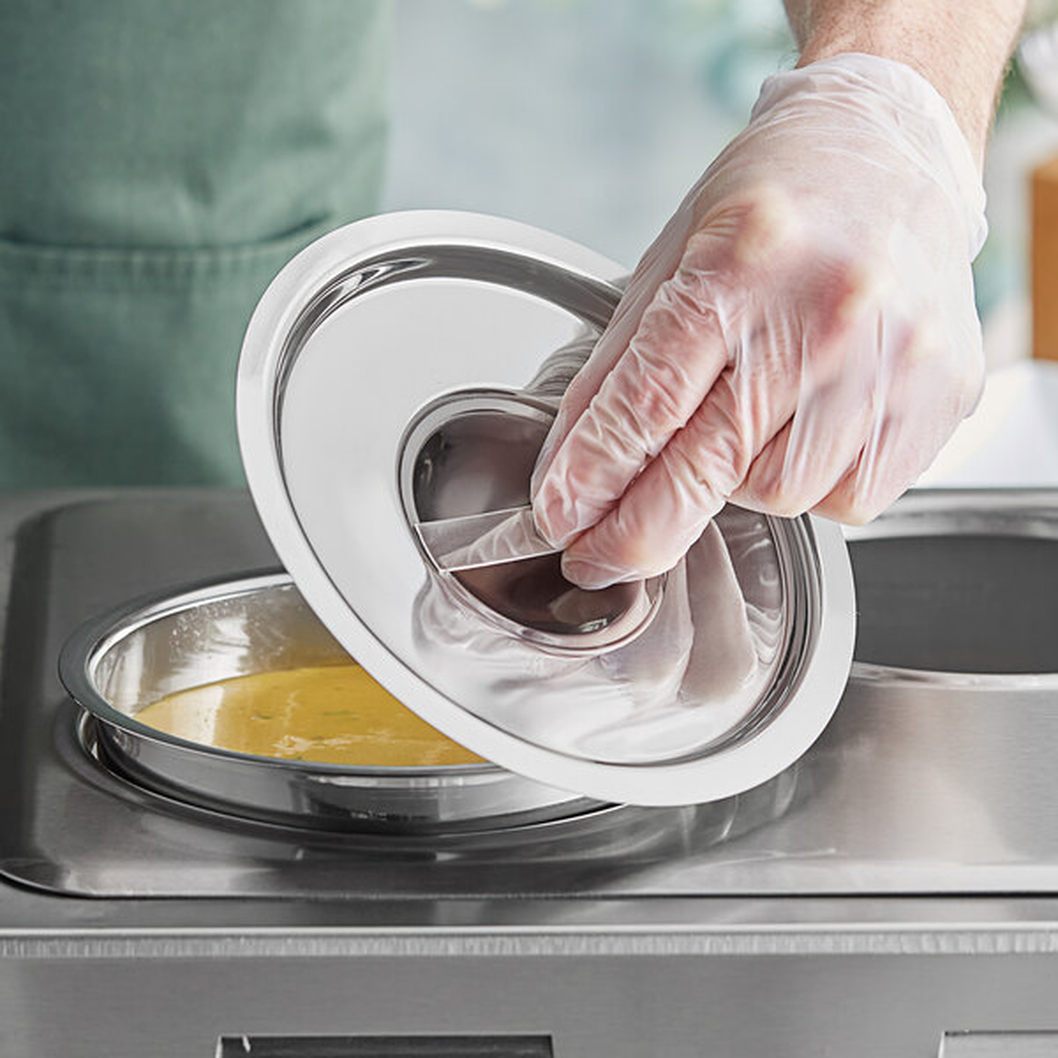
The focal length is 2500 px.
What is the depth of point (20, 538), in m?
0.90
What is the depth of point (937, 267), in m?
0.74
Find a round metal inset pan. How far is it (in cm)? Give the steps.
Pixel: (245, 780)
Edge pixels: (71, 637), (595, 806)
Apparent span = sqrt((595 - 71)**2 + (806 - 637)**2) = 551 px
True span ~ 16.0 cm
Distance = focal length * true span / apparent span = 2500 * 16.0 / 551 = 72.6 cm
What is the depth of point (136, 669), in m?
0.79
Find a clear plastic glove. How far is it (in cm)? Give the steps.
Pixel: (782, 330)
Edge pixels: (586, 584), (946, 108)
Apparent span = sqrt((946 - 586)**2 + (584 - 108)**2) = 597 px
True span ~ 17.5 cm
Distance = focal length * true span / apparent span = 2500 * 17.5 / 597 = 73.3 cm
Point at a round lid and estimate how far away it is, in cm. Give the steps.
Pixel: (445, 519)
Edge pixels: (275, 281), (767, 778)
Apparent span = sqrt((767 - 275)**2 + (778 - 281)**2) = 699 px
True span ~ 21.2 cm
Distance = focal length * true span / apparent span = 2500 * 21.2 / 699 = 75.8 cm
